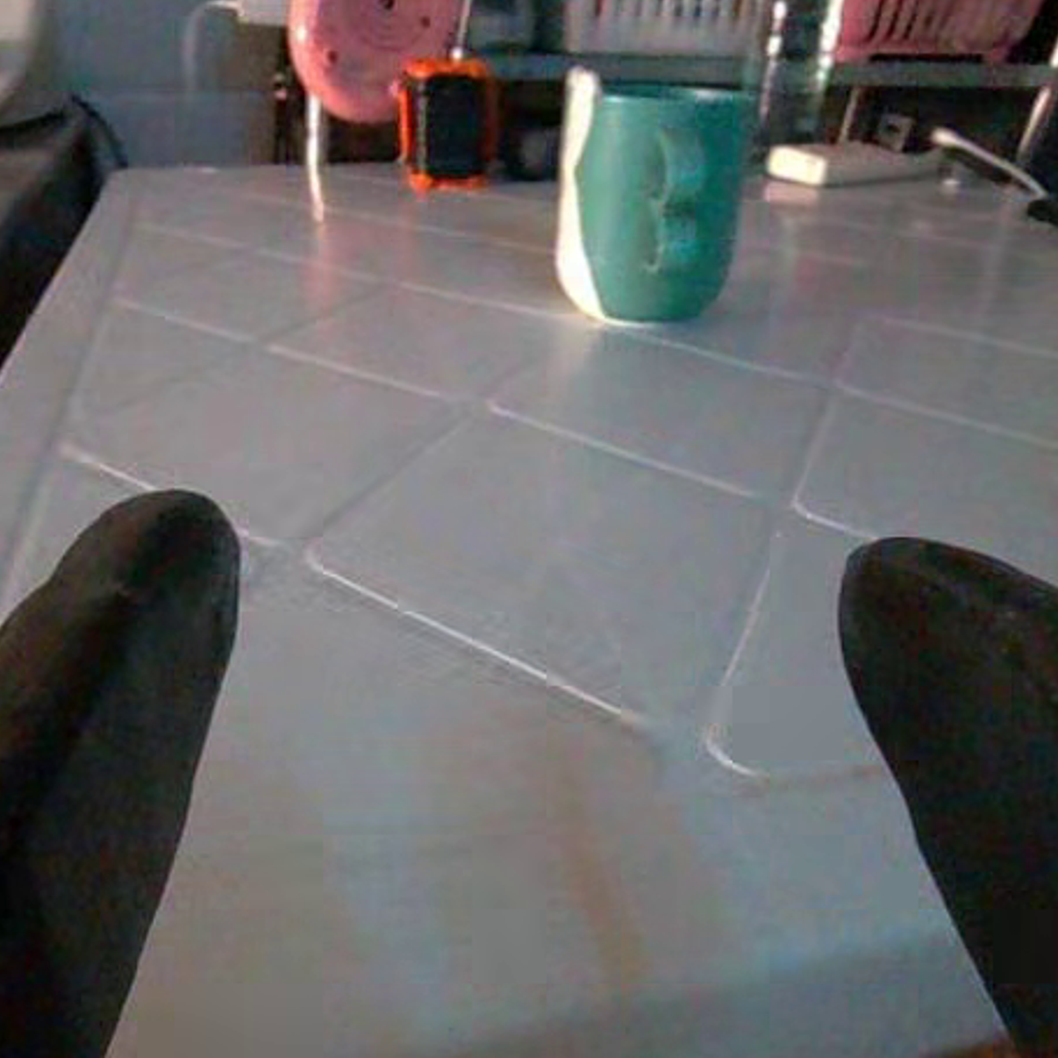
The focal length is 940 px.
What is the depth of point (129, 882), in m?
0.07
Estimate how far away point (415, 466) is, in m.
0.28
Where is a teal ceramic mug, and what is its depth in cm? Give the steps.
Pixel: (649, 152)
Edges: (562, 188), (737, 216)
Size in the image = √((737 − 562)² + (216 − 188)²) = 177 px
True size ≈ 7.3 cm
Depth = focal length × true size ÷ size in the image = 940 × 7.3 ÷ 177 = 38.8 cm
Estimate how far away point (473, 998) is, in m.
0.13
